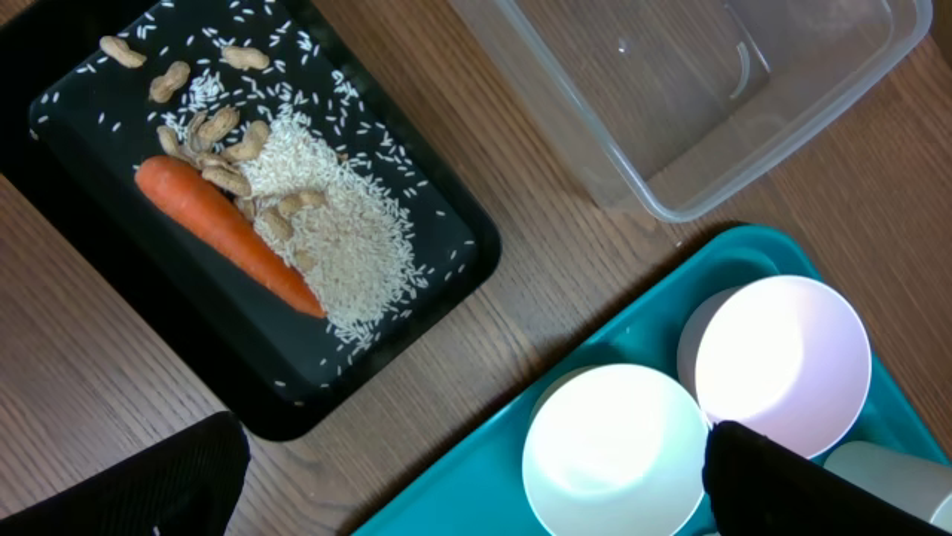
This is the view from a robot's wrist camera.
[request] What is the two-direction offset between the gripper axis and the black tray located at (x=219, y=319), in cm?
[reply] left: 16.5 centimeters, down: 9.2 centimeters
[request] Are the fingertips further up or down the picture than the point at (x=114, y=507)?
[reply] up
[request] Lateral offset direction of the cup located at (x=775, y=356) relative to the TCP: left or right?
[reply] right
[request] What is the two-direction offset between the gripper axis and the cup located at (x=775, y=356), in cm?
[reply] right: 20.7 centimeters, down: 12.9 centimeters
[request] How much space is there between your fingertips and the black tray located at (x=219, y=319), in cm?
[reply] ~26.9 centimeters
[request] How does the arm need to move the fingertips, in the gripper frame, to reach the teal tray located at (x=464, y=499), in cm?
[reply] left: 0.9 centimeters, down: 21.5 centimeters, forward: 15.6 centimeters
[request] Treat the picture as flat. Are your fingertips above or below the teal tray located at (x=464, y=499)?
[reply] above
